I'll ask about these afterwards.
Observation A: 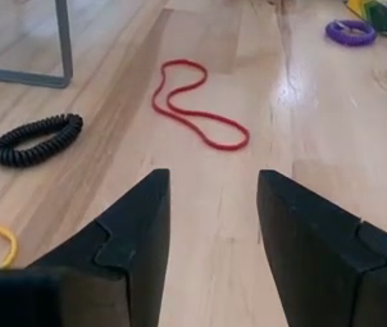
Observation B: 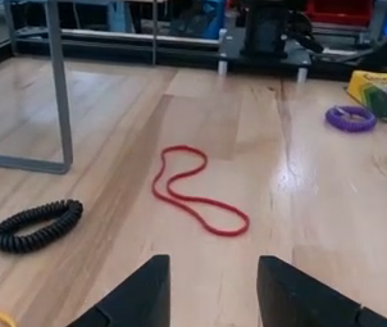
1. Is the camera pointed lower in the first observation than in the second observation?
Yes
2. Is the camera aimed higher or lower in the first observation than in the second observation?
Lower
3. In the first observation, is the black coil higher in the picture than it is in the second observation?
Yes
